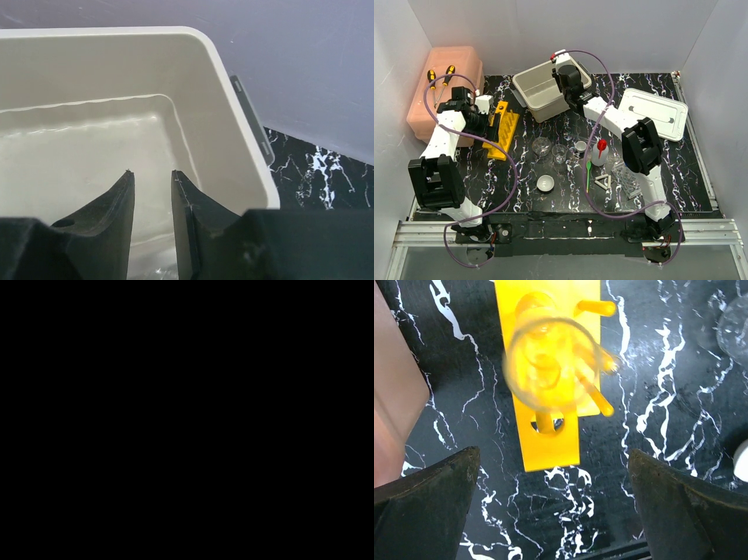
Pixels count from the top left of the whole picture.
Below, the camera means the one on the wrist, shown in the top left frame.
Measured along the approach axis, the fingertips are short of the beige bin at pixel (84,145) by 13.1cm.
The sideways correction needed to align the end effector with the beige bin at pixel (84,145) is 8.6cm left.
